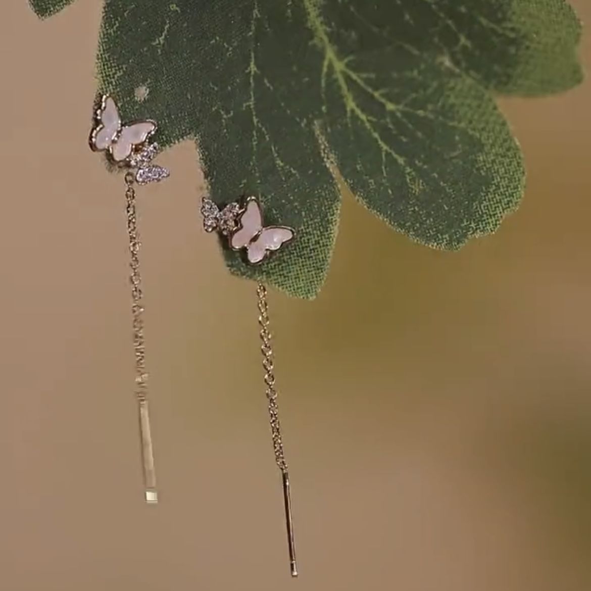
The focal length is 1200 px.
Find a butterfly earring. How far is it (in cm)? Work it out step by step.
Location: (136, 172)
Edge pixels: (107, 95), (151, 503)
Size in pixels = √((151 - 107)² + (503 - 95)²) = 410 px
Physical size ≈ 5.5 cm
Depth = focal length · physical size / size in pixels = 1200 · 5.5 / 410 = 16.1 cm
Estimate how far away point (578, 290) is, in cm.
17.3
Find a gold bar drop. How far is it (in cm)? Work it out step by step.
Location: (147, 455)
Edge pixels: (142, 400), (152, 503)
Size in pixels = √((152 - 142)² + (503 - 400)²) = 103 px
Physical size ≈ 1.5 cm
Depth = focal length · physical size / size in pixels = 1200 · 1.5 / 103 = 17.5 cm
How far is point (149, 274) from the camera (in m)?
0.186
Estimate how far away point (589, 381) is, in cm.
17.4
